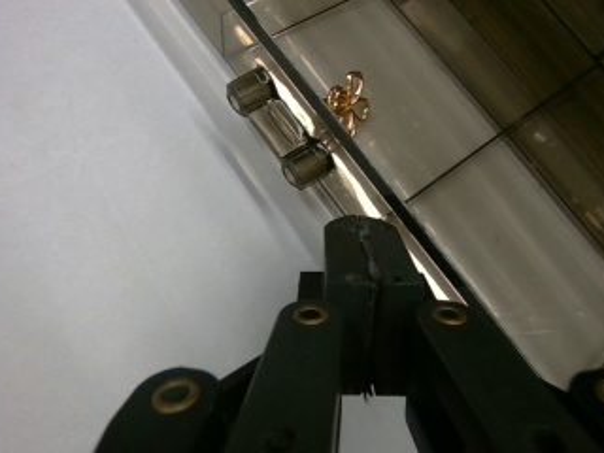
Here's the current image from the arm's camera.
estimated depth of the spot at pixel (586, 367)	115 millimeters
closer to viewer the spot at pixel (59, 335) vs the spot at pixel (491, 219)	The spot at pixel (59, 335)
true distance the spot at pixel (221, 150) to the spot at pixel (231, 359)	59 millimeters
depth to the spot at pixel (142, 159)	116 millimeters
the spot at pixel (221, 150) depth estimate	121 millimeters
the spot at pixel (10, 272) depth estimate	102 millimeters
